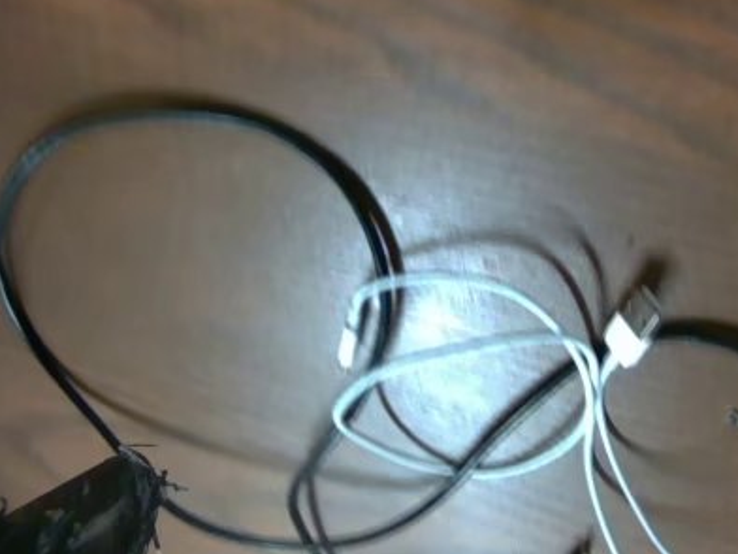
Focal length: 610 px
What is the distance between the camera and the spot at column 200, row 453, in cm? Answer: 29.5 cm.
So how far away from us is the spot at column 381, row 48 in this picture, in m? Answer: 0.192 m.
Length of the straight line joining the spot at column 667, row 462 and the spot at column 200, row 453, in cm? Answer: 20.6 cm.
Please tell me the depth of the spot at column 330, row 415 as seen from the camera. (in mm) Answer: 261 mm.
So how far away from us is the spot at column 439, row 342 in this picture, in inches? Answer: 9.0 in.
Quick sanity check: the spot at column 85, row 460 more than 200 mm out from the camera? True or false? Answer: True.
